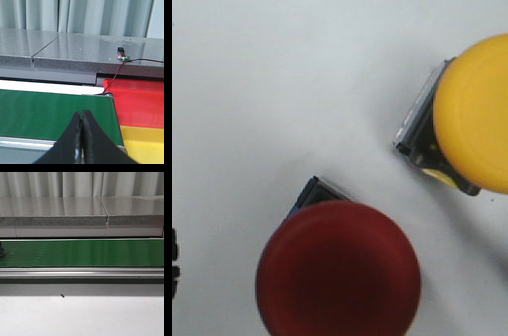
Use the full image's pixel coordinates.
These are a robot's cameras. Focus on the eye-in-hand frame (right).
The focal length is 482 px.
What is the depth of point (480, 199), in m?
0.187
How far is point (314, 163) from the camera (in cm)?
18.5
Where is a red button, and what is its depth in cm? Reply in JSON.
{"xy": [337, 284], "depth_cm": 10.9}
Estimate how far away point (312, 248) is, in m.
0.110
